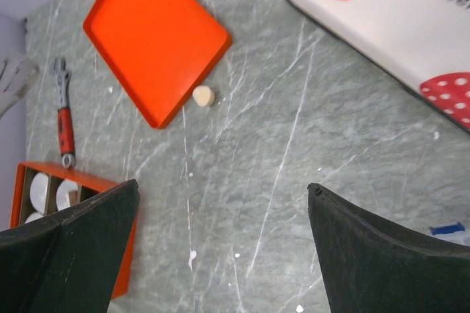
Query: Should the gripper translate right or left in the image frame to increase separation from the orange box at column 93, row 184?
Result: right
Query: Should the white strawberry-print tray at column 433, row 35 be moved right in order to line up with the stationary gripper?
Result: no
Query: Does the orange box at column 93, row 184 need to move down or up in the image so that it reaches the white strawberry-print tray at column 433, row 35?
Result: up
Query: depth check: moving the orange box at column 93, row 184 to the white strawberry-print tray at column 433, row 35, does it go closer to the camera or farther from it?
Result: closer
